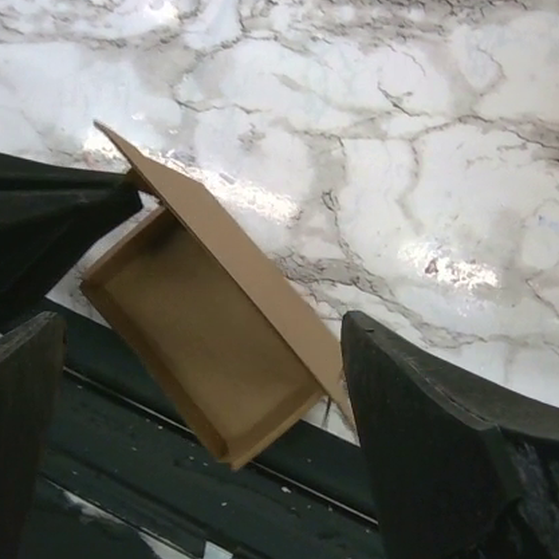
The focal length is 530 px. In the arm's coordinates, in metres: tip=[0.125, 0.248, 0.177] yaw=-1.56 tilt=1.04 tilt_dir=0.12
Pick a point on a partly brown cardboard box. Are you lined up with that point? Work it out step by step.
Partly brown cardboard box: at (243, 357)
Spot straight below the gripper: (265, 331)
Gap right in the picture ≈ -0.014 m
Gap up in the picture ≈ -0.015 m
Picture right, in the arm's axes = (cos(yaw), sin(yaw)) = (cos(-1.56), sin(-1.56)) = (0.011, -1.000)
Picture up, in the arm's axes = (-sin(yaw), cos(yaw)) = (1.000, 0.011)
Move = gap right · picture right + gap up · picture up = -0.014 · (0.011, -1.000) + (-0.015) · (1.000, 0.011) = (-0.015, 0.014) m
Goal = tip + move = (0.125, 0.248) + (-0.015, 0.014) = (0.110, 0.262) m
Distance to move = √((-0.015)² + 0.014²) = 0.021 m
Lined up (within 0.02 m)? 0.021 ≥ 0.02, so no
